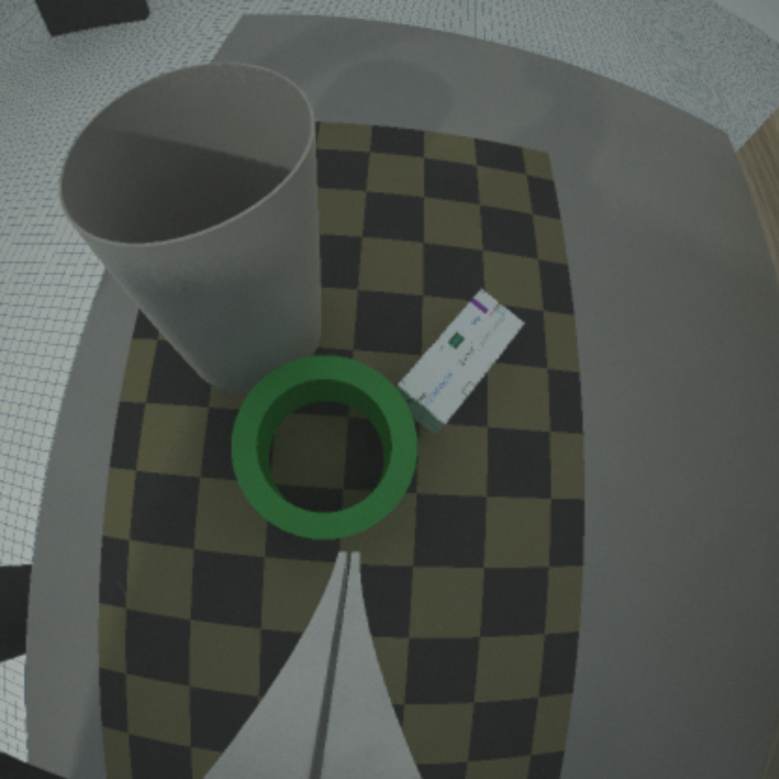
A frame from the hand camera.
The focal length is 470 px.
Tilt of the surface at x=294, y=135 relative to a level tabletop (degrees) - 90 deg
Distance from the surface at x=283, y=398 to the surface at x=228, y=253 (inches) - 5.1 in
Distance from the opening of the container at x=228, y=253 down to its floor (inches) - 7.0 in
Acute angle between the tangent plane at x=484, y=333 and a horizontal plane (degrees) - 0 deg
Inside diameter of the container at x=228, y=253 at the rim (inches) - 4.0 in
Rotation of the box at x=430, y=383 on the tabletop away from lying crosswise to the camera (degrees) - 51 deg
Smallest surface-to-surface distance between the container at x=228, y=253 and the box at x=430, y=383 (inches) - 2.4 in
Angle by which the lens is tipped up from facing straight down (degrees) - 18 deg
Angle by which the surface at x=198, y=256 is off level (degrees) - 90 deg
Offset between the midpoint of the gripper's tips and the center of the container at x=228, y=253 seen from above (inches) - 6.5 in
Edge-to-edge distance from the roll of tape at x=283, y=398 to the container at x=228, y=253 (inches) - 0.2 in
